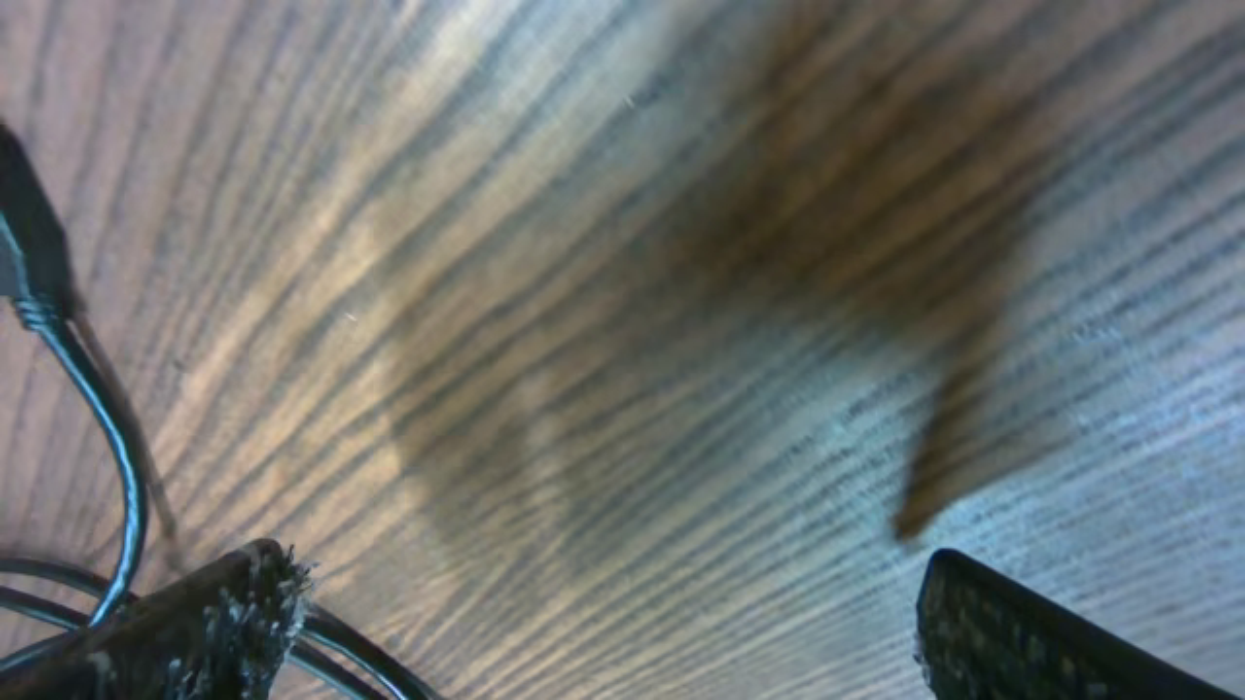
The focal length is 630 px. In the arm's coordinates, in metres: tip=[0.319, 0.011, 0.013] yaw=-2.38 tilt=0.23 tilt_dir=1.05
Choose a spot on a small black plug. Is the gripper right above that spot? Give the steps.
Small black plug: at (35, 279)
Going straight down, the gripper lands at: (643, 483)
Gap right in the image ~ -0.127 m
Gap up in the image ~ 0.027 m
Image right, in the arm's axes = (cos(yaw), sin(yaw)) = (cos(-2.38), sin(-2.38)) = (-0.724, -0.690)
Image up, in the arm's axes = (-sin(yaw), cos(yaw)) = (0.690, -0.724)
Move = gap right * image right + gap up * image up = -0.127 * (-0.724, -0.690) + 0.027 * (0.690, -0.724) = (0.111, 0.068) m
Goal = tip + move = (0.319, 0.011) + (0.111, 0.068) = (0.430, 0.079) m
Distance to move = sqrt(0.111**2 + 0.068**2) = 0.130 m
Lined up (within 0.02 m)? 0.130 >= 0.02, so no
